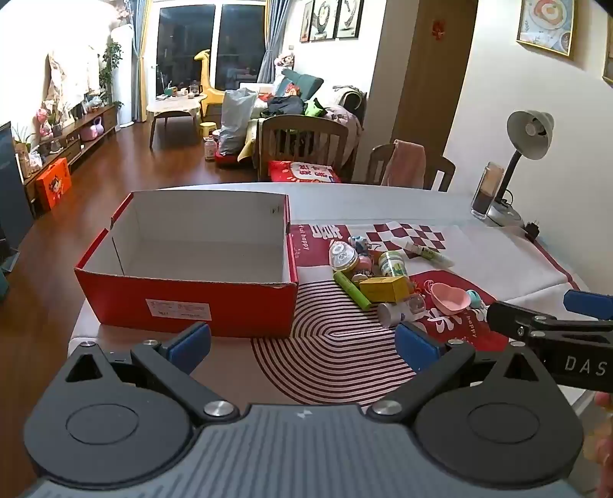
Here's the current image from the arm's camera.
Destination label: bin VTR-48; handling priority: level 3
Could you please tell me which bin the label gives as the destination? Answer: The label gives bin VTR-48 as the destination.
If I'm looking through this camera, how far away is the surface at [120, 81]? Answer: approx. 3.17 meters
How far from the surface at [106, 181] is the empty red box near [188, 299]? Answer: approx. 2.69 meters
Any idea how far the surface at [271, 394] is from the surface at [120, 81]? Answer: approx. 4.94 meters
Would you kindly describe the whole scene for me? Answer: Dark robot gripper parts with blue pads appear in the foreground, in front of a table holding an open red box, a group of cans and other small items, and a desk lamp. Behind the table are wooden chairs and a living area with a dark wooden floor, a low shelf and a large window with curtains. Framed pictures hang on the pale walls.
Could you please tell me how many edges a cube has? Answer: Twelve edges
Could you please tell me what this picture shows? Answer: It shows a robot's view of a table in a home, with an open red box on the left and a cluster of small items on the right.
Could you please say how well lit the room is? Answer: Brightly lit
